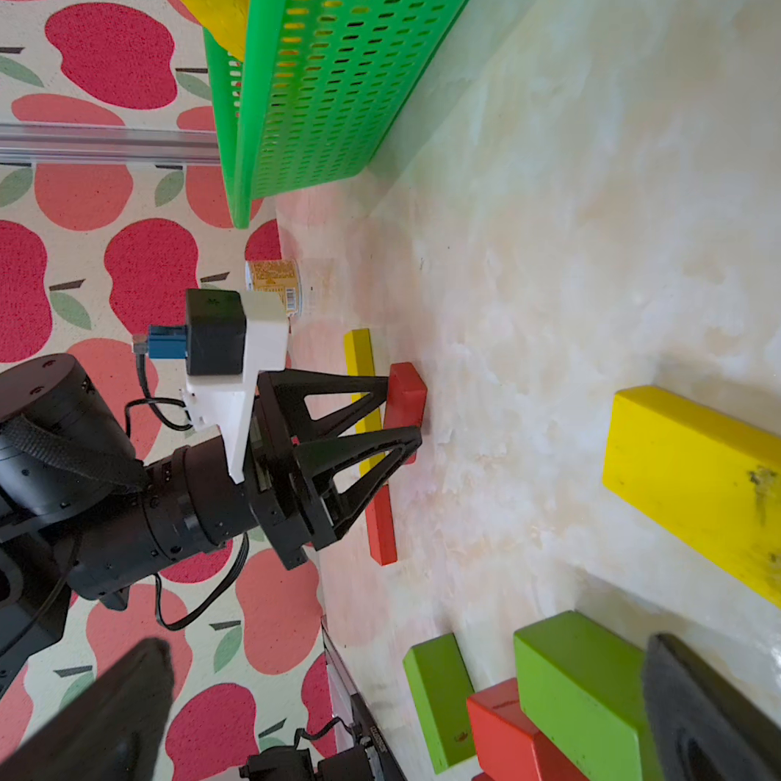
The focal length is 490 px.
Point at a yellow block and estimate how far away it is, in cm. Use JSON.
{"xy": [772, 508], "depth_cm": 10.9}
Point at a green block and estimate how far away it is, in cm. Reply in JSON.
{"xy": [576, 668], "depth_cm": 16.5}
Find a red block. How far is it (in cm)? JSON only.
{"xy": [517, 754], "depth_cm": 19.8}
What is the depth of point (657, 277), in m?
0.146
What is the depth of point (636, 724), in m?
0.139
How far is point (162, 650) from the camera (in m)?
0.096
